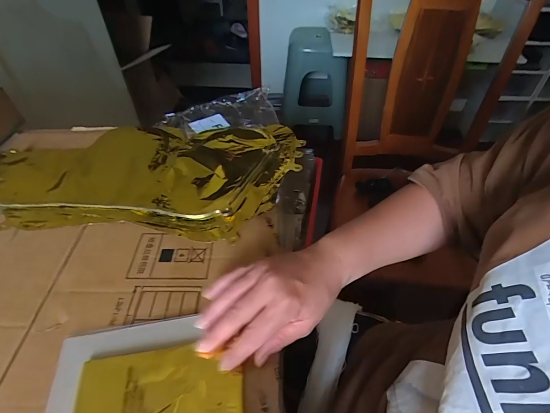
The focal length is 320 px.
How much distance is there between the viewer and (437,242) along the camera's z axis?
36.6cm

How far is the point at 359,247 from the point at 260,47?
193.3 cm

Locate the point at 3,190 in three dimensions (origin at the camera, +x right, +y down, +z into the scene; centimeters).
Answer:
(-37.4, -2.2, 44.9)

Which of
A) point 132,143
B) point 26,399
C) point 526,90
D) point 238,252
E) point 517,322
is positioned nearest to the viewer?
point 517,322

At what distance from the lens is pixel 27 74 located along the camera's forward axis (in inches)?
46.66

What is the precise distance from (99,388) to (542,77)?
2.817m

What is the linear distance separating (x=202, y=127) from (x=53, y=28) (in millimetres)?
875

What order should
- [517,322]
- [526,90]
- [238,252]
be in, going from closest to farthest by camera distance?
[517,322]
[238,252]
[526,90]

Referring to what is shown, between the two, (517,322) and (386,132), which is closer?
(517,322)

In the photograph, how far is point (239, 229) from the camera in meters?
0.408

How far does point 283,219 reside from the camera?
831 mm

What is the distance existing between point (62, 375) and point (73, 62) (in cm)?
122.2

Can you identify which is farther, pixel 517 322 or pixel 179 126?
pixel 179 126

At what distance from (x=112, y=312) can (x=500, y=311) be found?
0.343 metres

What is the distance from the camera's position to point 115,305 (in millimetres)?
339

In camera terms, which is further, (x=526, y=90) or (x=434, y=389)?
(x=526, y=90)

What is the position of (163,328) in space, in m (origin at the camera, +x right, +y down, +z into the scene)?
(-0.111, 0.121, 0.319)

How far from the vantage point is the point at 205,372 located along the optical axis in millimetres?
284

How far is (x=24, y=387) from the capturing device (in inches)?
11.18

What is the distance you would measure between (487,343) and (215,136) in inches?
18.70

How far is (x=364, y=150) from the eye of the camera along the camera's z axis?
1.041 meters

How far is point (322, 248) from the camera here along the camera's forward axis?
32.3 centimetres

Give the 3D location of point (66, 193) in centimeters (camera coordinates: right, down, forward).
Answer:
(-29.2, -1.8, 45.4)
